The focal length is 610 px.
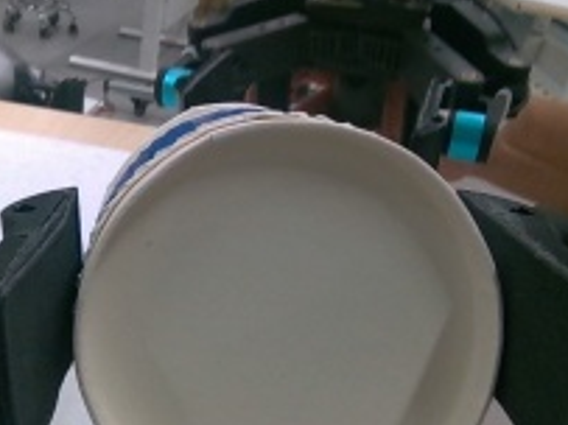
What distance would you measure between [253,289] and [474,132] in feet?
0.432

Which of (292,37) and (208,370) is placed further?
(292,37)

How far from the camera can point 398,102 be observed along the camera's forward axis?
0.264 metres

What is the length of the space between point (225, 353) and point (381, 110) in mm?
208

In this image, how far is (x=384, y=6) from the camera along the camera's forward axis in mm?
243

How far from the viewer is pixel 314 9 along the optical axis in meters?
0.249

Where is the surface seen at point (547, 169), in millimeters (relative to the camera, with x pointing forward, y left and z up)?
(358, -145, 24)

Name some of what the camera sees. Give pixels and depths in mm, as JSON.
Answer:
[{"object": "cup", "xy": [289, 339], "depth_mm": 88}]

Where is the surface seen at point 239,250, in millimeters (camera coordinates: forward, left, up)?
(84, 6, -5)

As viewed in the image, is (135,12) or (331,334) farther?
(135,12)

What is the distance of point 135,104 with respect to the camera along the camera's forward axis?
2.339 m

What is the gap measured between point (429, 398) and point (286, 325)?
2.3cm

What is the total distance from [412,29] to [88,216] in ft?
0.857

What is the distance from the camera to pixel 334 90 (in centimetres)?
27.5

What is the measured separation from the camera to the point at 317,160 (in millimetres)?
81

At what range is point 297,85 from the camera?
0.271 metres

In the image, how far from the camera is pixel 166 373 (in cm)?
8.6

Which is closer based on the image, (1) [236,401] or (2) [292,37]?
(1) [236,401]
